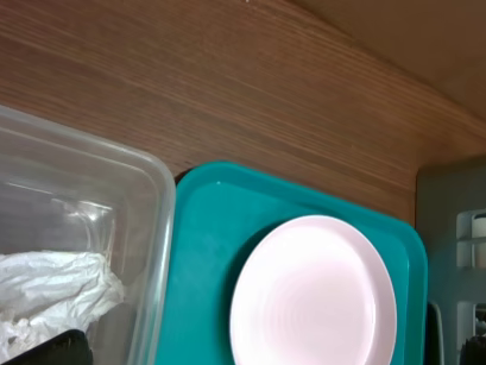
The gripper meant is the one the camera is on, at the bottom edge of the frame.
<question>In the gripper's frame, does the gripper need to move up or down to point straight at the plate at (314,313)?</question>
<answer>For pointing at the plate at (314,313), the required vertical shift in the gripper frame is down.</answer>
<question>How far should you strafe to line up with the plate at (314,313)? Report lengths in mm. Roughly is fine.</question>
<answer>The side-to-side move that centers the gripper on the plate at (314,313) is 36 mm to the right.</answer>
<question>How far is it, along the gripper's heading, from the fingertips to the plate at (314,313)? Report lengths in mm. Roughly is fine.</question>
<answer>Depth-wise, along the approach, the plate at (314,313) lies in front of the fingers by 218 mm.</answer>
